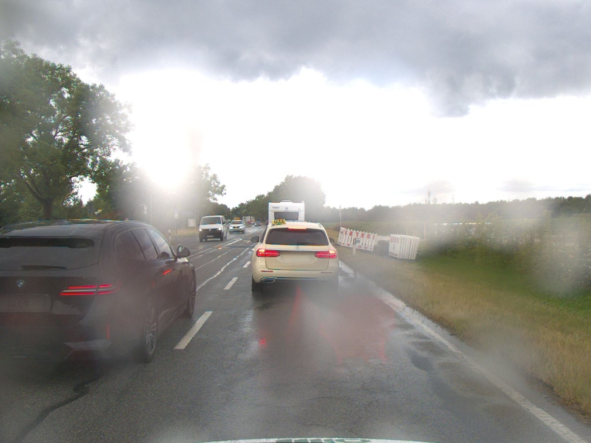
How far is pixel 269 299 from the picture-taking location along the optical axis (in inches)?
457

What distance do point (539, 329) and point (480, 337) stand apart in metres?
1.03

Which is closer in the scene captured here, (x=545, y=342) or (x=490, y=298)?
(x=545, y=342)

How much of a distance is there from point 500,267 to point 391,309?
35.5ft

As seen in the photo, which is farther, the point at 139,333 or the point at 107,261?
the point at 139,333

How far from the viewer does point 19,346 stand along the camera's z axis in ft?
15.5

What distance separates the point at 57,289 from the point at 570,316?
9.23 meters

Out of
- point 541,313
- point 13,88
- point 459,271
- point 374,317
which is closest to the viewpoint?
point 374,317

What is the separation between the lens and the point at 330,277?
38.3 feet

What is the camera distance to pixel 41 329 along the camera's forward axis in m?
4.82

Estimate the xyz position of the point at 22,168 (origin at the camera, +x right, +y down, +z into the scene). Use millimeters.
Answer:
(-14259, -2661, 31037)

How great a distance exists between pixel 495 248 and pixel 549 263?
12.3 feet

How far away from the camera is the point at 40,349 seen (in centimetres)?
479

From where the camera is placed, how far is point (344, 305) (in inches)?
439

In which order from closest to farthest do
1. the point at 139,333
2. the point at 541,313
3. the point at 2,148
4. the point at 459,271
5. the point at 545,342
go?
the point at 139,333 < the point at 545,342 < the point at 541,313 < the point at 459,271 < the point at 2,148

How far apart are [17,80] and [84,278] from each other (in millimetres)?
29447

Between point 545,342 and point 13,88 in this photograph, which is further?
point 13,88

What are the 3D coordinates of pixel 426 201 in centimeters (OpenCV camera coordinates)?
(897, -129, 4105)

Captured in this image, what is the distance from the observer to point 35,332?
4.82 meters

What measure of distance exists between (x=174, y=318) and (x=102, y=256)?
2.95m

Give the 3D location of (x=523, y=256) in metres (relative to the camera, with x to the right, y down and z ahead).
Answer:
(7.07, 1.05, 18.53)

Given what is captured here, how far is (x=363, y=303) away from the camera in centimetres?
1139

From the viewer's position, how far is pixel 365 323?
8995 millimetres
